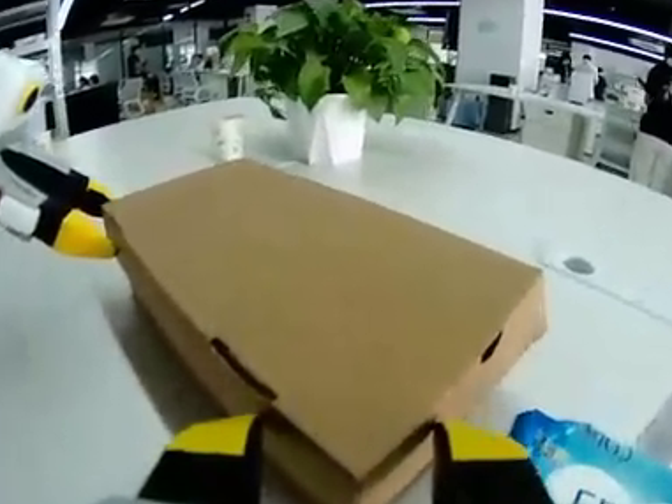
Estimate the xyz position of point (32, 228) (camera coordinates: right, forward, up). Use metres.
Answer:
(-0.204, 0.188, 0.015)

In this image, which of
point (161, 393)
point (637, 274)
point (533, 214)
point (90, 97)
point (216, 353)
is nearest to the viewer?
point (216, 353)

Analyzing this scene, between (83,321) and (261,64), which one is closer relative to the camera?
(83,321)

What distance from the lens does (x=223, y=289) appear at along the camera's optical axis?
0.157m

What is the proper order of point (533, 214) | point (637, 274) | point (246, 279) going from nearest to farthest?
point (246, 279) → point (637, 274) → point (533, 214)

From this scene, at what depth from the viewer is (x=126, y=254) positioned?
20.8cm

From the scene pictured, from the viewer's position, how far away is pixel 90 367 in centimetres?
22.8

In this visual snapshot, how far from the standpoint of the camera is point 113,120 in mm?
2216

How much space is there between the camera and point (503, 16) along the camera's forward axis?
4.135 meters

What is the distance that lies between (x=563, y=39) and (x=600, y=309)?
6984 mm

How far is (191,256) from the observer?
18.1 centimetres

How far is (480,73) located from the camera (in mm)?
4710

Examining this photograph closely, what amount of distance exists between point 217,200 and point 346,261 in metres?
0.117

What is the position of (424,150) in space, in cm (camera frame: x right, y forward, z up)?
(18.9, 76.1, 21.7)

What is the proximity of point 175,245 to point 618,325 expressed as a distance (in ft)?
1.197

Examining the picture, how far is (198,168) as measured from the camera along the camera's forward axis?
64.2 cm

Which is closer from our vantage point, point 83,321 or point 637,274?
point 83,321

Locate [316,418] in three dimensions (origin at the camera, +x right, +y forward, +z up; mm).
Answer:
(-6, 104, -50)

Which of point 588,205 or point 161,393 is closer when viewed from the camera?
point 161,393

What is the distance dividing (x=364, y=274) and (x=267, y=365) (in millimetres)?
66

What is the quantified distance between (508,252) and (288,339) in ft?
1.082

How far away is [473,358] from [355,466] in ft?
0.190

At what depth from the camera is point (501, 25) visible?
13.830 feet
